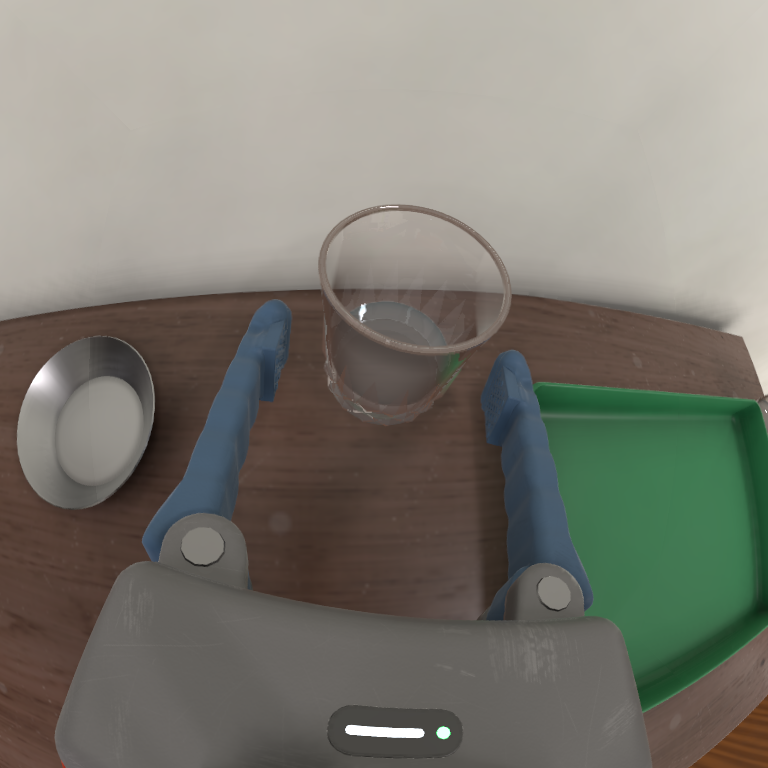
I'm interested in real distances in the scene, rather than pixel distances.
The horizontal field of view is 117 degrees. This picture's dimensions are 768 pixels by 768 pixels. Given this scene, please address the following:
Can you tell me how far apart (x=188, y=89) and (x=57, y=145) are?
2.82 inches

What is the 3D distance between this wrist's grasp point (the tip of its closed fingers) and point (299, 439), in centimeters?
6.6

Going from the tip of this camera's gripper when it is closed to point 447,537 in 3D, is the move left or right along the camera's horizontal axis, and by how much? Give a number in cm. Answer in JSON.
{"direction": "right", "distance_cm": 2.9}

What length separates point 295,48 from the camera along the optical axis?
96 mm

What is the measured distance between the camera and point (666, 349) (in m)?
0.27

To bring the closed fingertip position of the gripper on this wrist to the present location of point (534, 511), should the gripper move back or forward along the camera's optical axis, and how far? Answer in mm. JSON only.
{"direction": "back", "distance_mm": 79}

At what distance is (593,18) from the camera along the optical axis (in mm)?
80

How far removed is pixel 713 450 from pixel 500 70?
0.32m

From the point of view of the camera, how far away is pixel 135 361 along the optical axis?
0.18 metres

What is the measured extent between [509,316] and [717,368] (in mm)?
258

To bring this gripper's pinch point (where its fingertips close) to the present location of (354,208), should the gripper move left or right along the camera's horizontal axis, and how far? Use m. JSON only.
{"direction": "left", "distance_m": 0.019}

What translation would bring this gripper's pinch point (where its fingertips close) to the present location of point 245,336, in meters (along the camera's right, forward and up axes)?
(-0.058, -0.035, 0.005)

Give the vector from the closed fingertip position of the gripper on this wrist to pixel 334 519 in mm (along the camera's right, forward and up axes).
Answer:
(-28, 2, -81)

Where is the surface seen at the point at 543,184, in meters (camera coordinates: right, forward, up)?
(0.085, 0.167, 0.106)

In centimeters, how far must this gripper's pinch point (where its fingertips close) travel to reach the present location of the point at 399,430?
4.8

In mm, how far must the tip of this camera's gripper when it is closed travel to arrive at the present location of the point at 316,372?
54

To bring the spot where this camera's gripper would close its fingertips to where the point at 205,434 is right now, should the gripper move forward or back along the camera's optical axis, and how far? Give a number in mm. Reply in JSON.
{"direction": "back", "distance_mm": 82}

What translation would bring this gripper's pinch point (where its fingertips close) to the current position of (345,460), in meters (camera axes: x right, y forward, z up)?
(-0.024, 0.016, -0.053)

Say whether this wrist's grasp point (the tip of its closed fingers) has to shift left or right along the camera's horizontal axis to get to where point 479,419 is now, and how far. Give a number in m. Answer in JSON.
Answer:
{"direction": "right", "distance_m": 0.052}

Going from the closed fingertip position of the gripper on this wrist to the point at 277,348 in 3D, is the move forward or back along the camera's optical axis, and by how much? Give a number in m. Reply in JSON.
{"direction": "back", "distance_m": 0.038}
